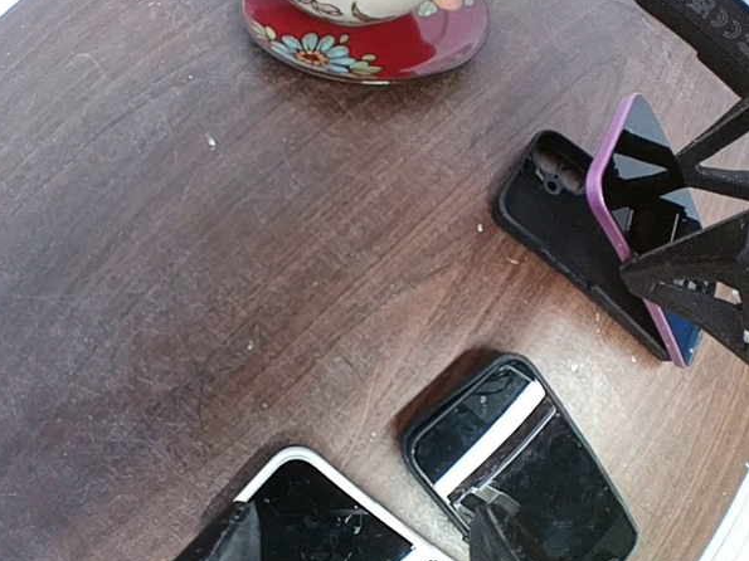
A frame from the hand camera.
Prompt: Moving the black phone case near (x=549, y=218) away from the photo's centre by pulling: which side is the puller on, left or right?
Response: right

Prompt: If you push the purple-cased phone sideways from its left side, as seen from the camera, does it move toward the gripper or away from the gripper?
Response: away from the gripper

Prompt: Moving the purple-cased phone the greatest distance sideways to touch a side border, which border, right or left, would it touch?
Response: left

